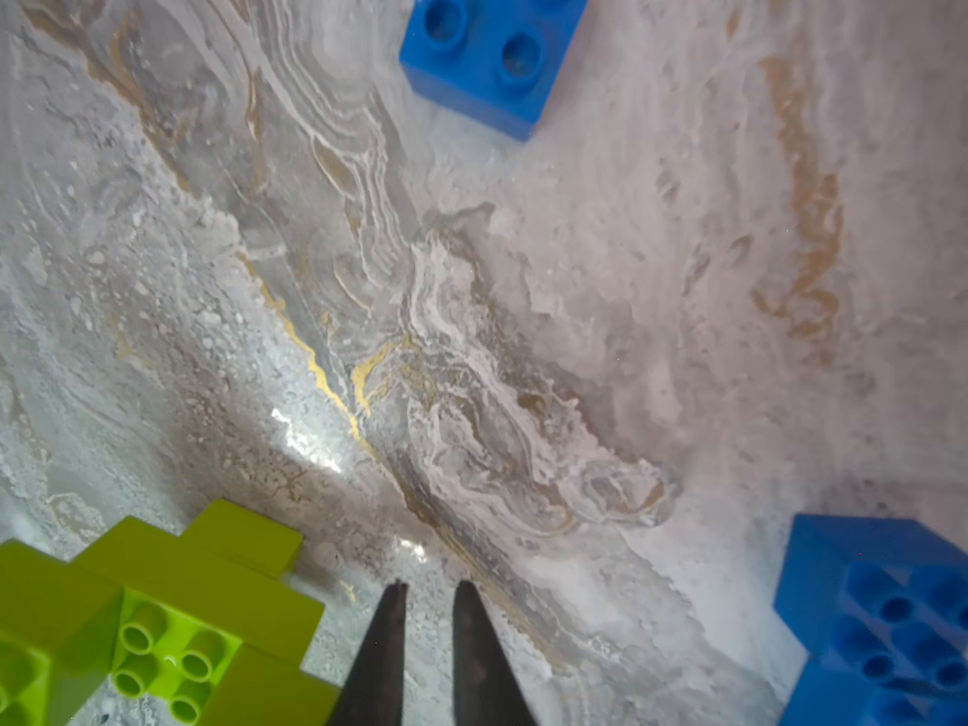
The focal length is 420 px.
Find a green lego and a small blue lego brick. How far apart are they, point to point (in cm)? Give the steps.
Green lego: pixel (42, 608), depth ≈ 9.5 cm
Small blue lego brick: pixel (883, 603), depth ≈ 10.3 cm
Difference across the image ≈ 19.9 cm
Depth difference = 10.3 - 9.5 = 0.8 cm
Straight-line distance = √(difference across the image² + depth difference²) = √(19.9² + 0.8²) = 19.9 cm
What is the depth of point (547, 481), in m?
0.128
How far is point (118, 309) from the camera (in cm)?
13.0
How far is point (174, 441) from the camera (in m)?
0.140
